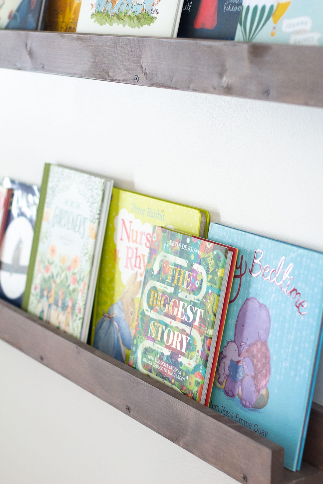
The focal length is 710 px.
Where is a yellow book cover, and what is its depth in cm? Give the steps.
Pixel: (132, 263)
Edges: (98, 349), (156, 199)
Apparent size = √((156 - 98)² + (349 - 199)²) = 161 px
Real size ≈ 24.3 cm
Depth = focal length · real size / apparent size = 710 · 24.3 / 161 = 107.2 cm
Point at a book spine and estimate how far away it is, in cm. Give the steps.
Pixel: (36, 237)
Edges: (24, 309), (47, 163)
Apparent size = √((47 - 24)² + (309 - 163)²) = 148 px
Real size ≈ 25.2 cm
Depth = focal length · real size / apparent size = 710 · 25.2 / 148 = 120.9 cm
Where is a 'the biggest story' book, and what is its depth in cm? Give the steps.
Pixel: (182, 310)
Edges: (175, 389), (190, 237)
Apparent size = √((190 - 175)² + (389 - 237)²) = 153 px
Real size ≈ 21.0 cm
Depth = focal length · real size / apparent size = 710 · 21.0 / 153 = 97.5 cm
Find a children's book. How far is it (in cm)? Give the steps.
Pixel: (67, 248)
Edges: (58, 326), (76, 171)
Apparent size = √((76 - 58)² + (326 - 171)²) = 156 px
Real size ≈ 25.1 cm
Depth = focal length · real size / apparent size = 710 · 25.1 / 156 = 114.2 cm
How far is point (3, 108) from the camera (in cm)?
129.0
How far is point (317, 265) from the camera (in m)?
0.88
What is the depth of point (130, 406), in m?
0.99
